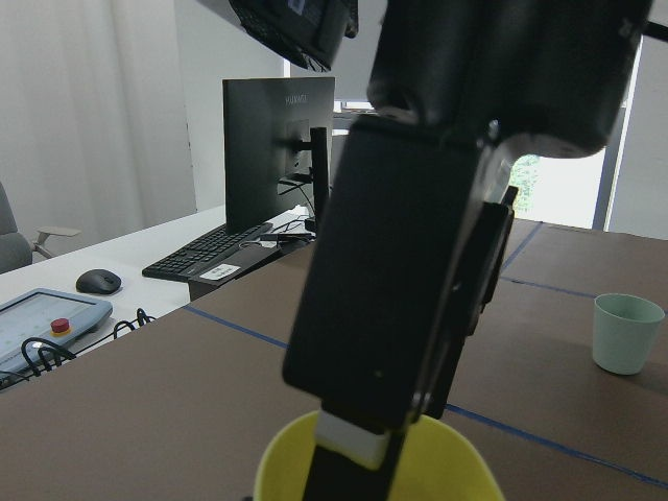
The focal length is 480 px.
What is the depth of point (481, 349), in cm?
67.5
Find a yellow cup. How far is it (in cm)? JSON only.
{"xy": [434, 459], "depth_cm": 19.5}
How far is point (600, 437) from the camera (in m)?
0.512
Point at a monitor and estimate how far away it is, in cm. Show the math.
Position in the image: (269, 114)
Endpoints: (277, 78), (280, 211)
Apparent size = √((280 − 277)² + (211 − 78)²) = 133 px
Physical size ≈ 31.4 cm
Depth = focal length × physical size ÷ apparent size = 480 × 31.4 ÷ 133 = 113.3 cm
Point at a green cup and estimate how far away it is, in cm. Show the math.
Position in the image: (627, 320)
Endpoints: (624, 374), (630, 295)
Apparent size = √((630 − 624)² + (374 − 295)²) = 79 px
Physical size ≈ 10.1 cm
Depth = focal length × physical size ÷ apparent size = 480 × 10.1 ÷ 79 = 61.4 cm
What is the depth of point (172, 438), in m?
0.515
